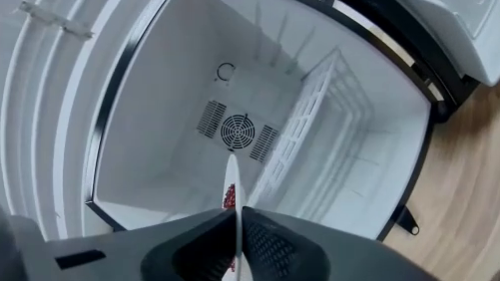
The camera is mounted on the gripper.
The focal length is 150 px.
From the image, the width of the round fan grille is estimated at 7.9 cm.
